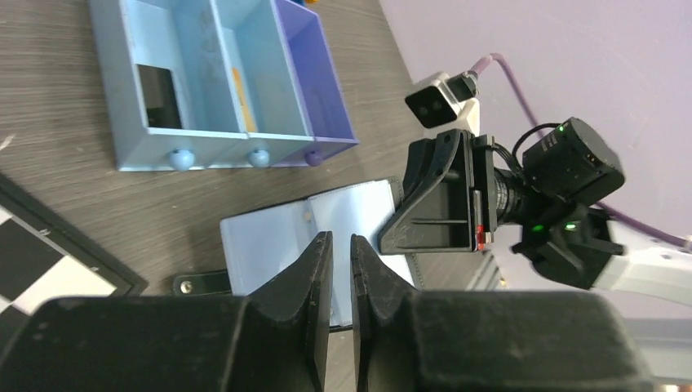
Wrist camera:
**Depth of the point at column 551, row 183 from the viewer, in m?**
0.311 m

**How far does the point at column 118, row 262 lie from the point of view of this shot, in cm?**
23.8 cm

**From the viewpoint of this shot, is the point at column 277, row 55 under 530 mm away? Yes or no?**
yes

